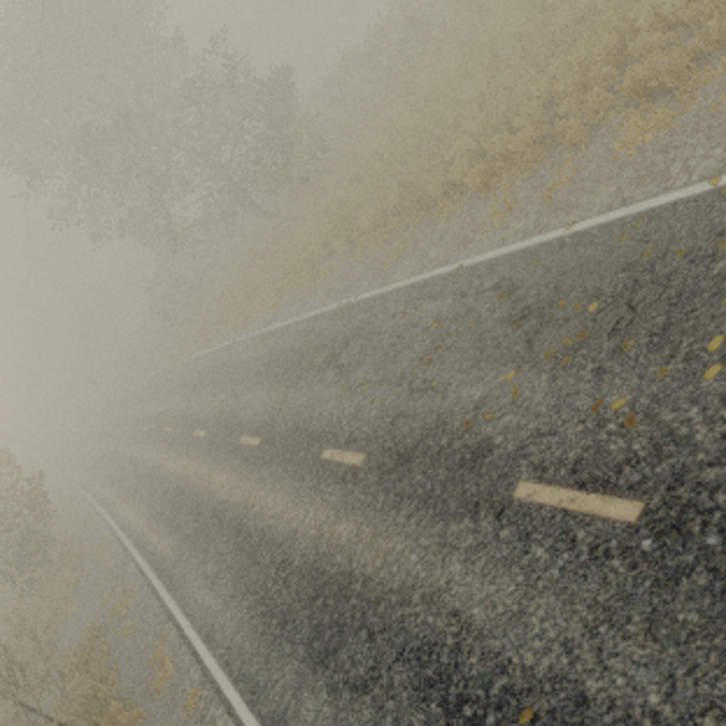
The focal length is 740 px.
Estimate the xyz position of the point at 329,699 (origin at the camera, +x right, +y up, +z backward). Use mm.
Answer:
(-399, -3565, -7820)

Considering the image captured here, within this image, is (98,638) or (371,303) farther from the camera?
(98,638)

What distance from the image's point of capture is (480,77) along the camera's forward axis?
17.2 metres

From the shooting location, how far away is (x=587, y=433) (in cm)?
705

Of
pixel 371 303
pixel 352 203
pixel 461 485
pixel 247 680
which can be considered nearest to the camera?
pixel 461 485

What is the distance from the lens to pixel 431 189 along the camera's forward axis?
15.3 metres

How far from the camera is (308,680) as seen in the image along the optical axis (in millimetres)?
8357

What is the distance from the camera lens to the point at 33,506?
27.0 meters

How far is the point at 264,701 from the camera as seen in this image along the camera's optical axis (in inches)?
352

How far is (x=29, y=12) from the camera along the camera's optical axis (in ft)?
89.9

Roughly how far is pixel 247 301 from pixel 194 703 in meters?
18.9

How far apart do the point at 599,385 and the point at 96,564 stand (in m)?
20.0

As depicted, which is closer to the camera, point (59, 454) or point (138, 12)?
point (138, 12)

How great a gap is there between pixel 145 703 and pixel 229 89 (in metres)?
23.1

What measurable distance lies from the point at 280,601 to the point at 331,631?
67.8 inches

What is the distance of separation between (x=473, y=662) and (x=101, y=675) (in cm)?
1167

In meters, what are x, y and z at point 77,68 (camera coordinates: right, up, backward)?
(-11.67, 11.95, -29.10)

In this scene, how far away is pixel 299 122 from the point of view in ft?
91.9

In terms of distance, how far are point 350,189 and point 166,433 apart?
9930 mm

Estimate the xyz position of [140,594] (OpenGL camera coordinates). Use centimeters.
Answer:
(-524, -542, -1664)

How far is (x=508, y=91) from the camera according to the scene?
53.0 ft

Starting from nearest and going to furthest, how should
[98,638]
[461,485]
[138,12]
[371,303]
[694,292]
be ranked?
[694,292] → [461,485] → [371,303] → [98,638] → [138,12]

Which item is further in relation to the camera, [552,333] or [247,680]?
[247,680]
